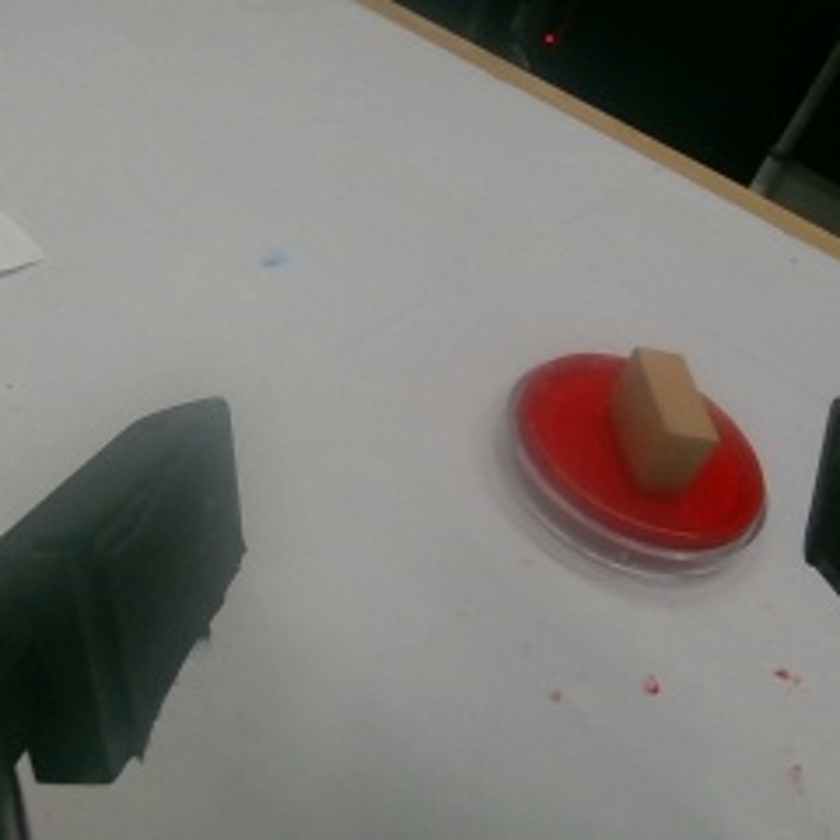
Looking at the small tan block @ column 659, row 411, how wide is it (centimeters)? Digits only.
Answer: 2.5
What's the camera depth reading for the small tan block @ column 659, row 411 (centimeters)? Digits only.
Answer: 19.2
If I'm looking through this camera, how far away is the round red ink pad dish @ column 652, row 533 (centimeters)? Digits only.
Answer: 19.4
How long is the small tan block @ column 659, row 411, measured along its longest visible side (centimeters)? Digits only.
Answer: 3.6
